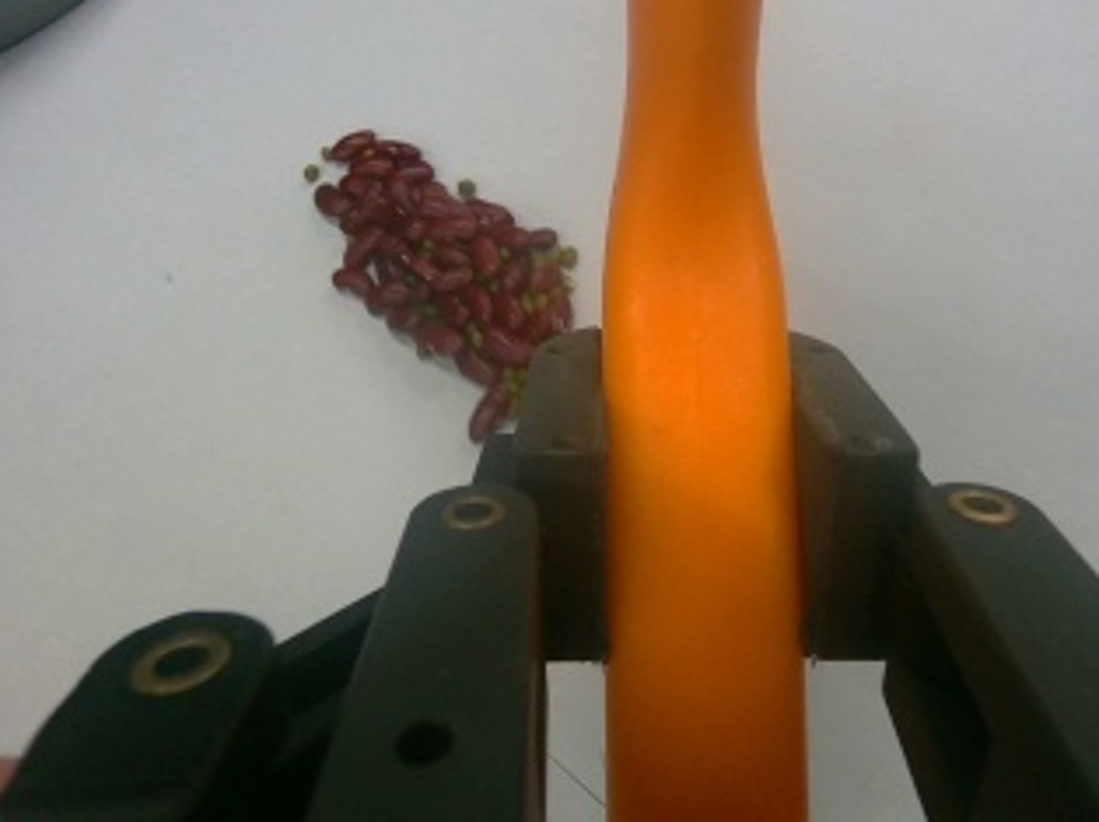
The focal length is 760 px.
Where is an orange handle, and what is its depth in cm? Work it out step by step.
Position in the image: (705, 725)
Edges: (607, 403), (789, 401)
Size in the image = √((789 − 607)² + (403 − 401)²) = 182 px
Physical size ≈ 1.8 cm
Distance = focal length × physical size ÷ size in the image = 760 × 1.8 ÷ 182 = 7.5 cm
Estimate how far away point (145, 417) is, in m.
0.224
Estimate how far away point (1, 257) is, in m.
0.254
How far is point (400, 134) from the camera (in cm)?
25.4
